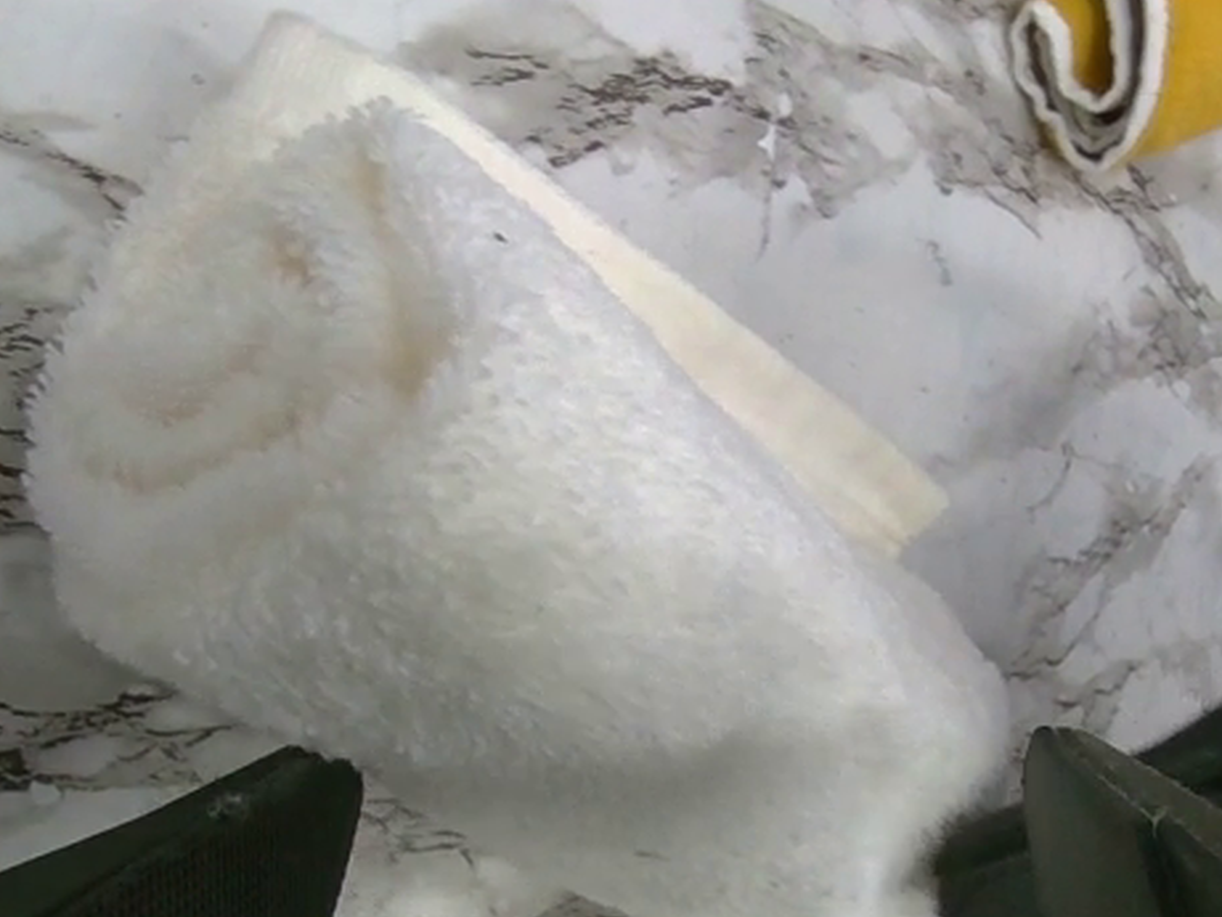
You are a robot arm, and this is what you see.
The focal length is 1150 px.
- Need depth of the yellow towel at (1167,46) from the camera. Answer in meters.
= 0.283
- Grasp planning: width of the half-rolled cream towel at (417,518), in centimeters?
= 6.1
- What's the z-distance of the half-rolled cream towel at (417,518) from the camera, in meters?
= 0.115
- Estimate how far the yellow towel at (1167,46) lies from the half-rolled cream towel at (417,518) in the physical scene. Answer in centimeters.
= 25.3
